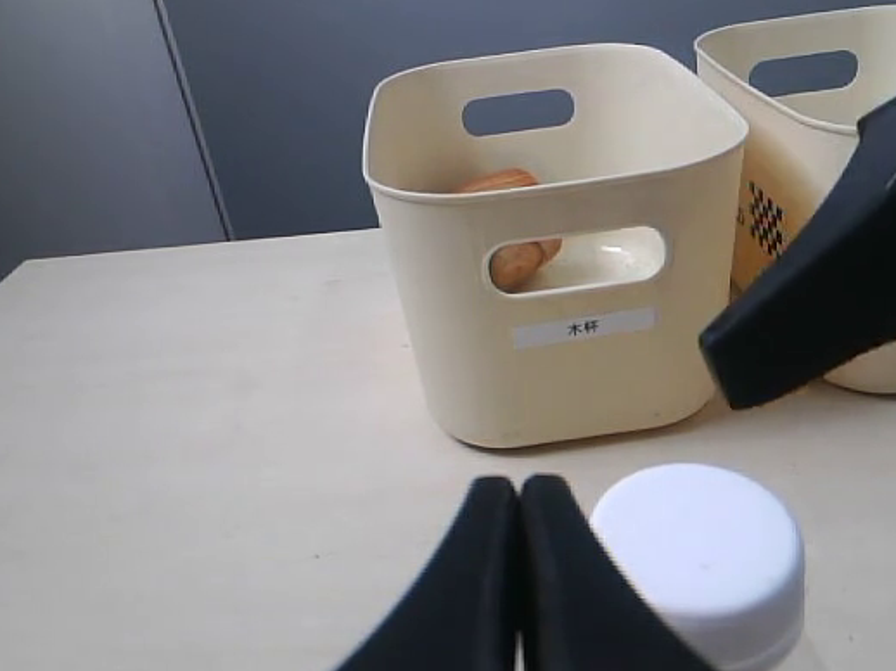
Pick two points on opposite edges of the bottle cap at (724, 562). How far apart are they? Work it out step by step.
Physical size: about 5.0 cm
Edges: (634, 473), (798, 636)
Apparent size = sqrt((798 - 634)^2 + (636 - 473)^2) = 231 px
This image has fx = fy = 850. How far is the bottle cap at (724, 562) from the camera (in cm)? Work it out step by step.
Depth = focal length * physical size / apparent size = 850 * 5.0 / 231 = 18.4 cm
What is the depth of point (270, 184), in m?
1.065
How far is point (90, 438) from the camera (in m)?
0.494
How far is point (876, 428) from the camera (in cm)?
43.3
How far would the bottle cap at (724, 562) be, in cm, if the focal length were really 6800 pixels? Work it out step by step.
Depth = focal length * physical size / apparent size = 6800 * 5.0 / 231 = 147.2 cm
